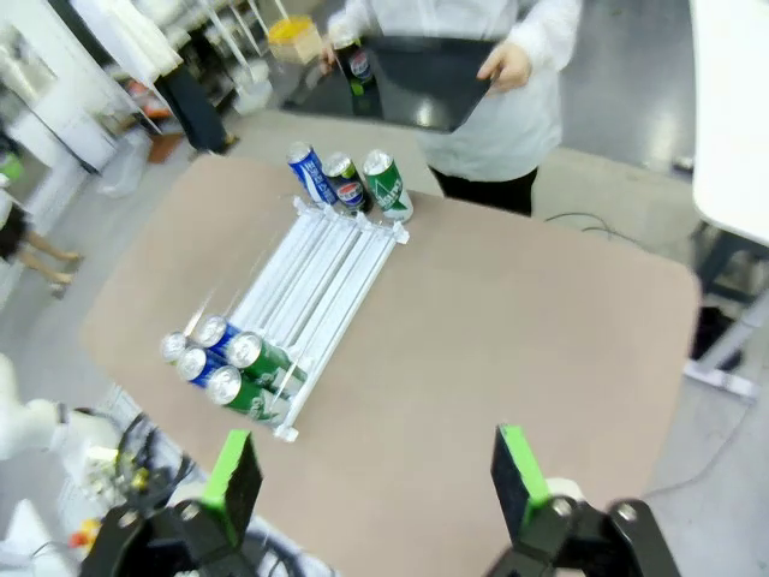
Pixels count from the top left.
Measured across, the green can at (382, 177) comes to 5 centimetres.
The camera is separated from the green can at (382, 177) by 64 centimetres.
